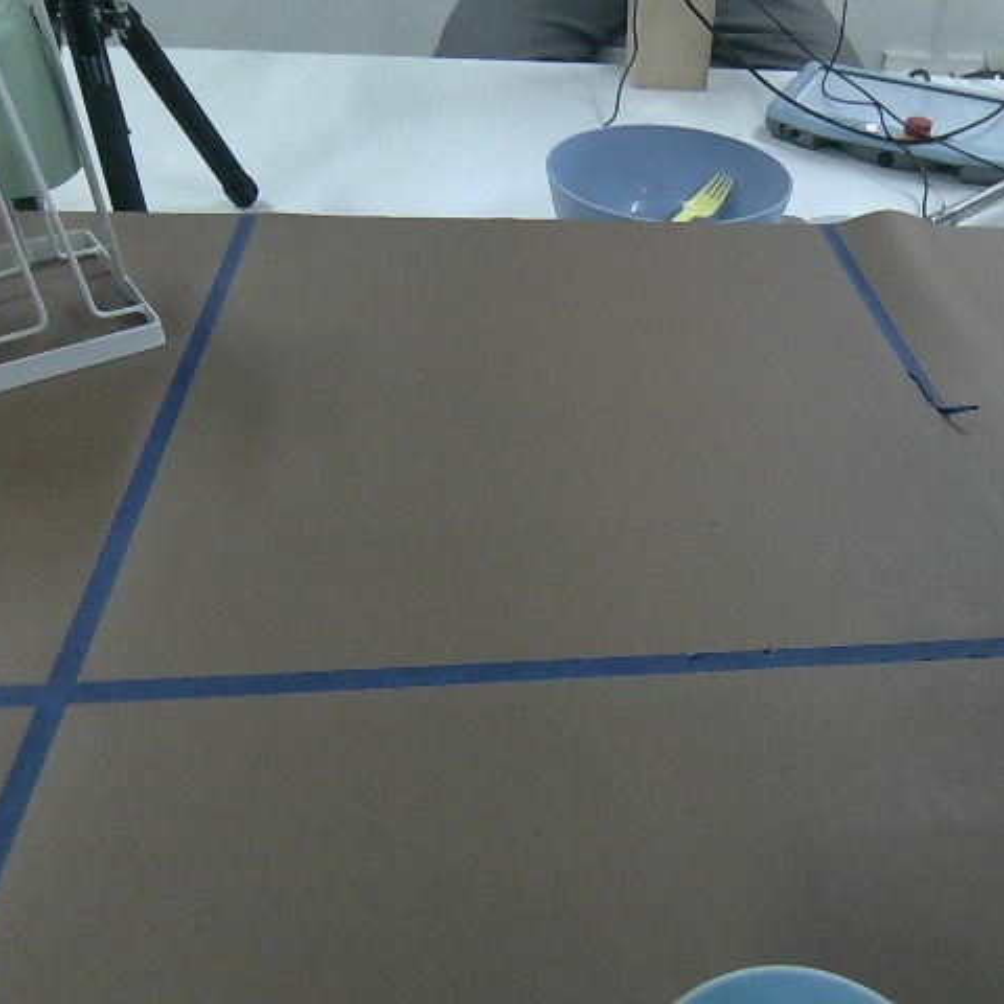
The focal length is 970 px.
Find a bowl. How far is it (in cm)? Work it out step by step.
Pixel: (620, 172)
Endpoints: (546, 170), (789, 177)
Size in pixels = sqrt((789 - 546)^2 + (177 - 170)^2) = 243 px
Actual size: about 19.6 cm
Distance = focal length * actual size / size in pixels = 970 * 19.6 / 243 = 78.2 cm
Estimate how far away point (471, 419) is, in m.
0.498
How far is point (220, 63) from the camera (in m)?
1.150
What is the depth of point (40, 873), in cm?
30.3
